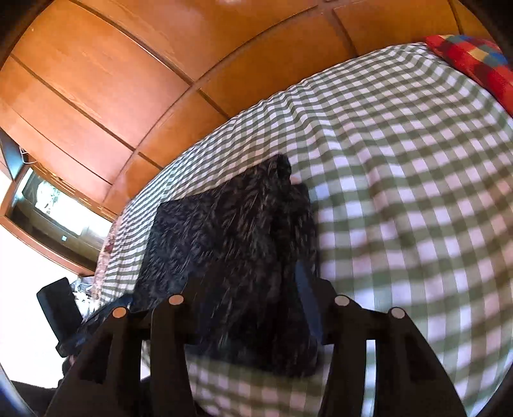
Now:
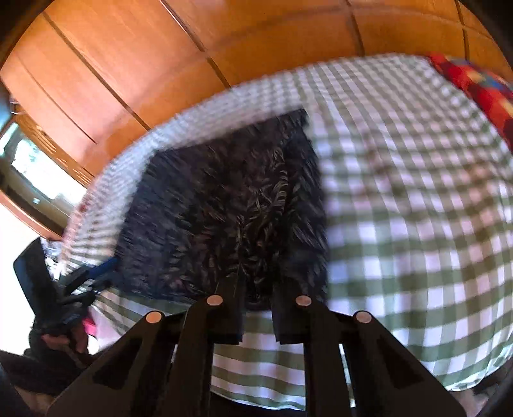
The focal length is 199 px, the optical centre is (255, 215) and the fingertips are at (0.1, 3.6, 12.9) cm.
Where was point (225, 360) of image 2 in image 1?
[237, 404]
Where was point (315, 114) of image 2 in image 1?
[310, 144]
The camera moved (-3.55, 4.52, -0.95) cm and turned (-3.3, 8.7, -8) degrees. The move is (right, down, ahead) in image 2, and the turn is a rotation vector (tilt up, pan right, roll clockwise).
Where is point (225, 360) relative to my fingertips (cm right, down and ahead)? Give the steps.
Same point in image 1: (237, 404)
Lens distortion: too large to triangulate
Depth ~ 13.8 cm
Right of the camera ~ -2.6 cm
Down from the camera ~ 12.7 cm
From the fingertips = (right, down, depth) - fingertips = (-2.6, 12.7, 13.8) - (0.1, 3.6, 12.9) = (-2.7, 9.1, 0.9) cm
Would the fingertips close on that exact spot? no
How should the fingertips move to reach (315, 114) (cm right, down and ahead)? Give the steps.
Same point in image 1: (310, 144)
Lens distortion: too large to triangulate
Depth ~ 23.8 cm
Right of the camera ~ 8.2 cm
Down from the camera ~ -13.8 cm
From the fingertips = (right, down, depth) - fingertips = (8.2, -13.8, 23.8) - (0.1, 3.6, 12.9) = (8.1, -17.4, 10.9) cm
Would the fingertips close on that exact spot? no
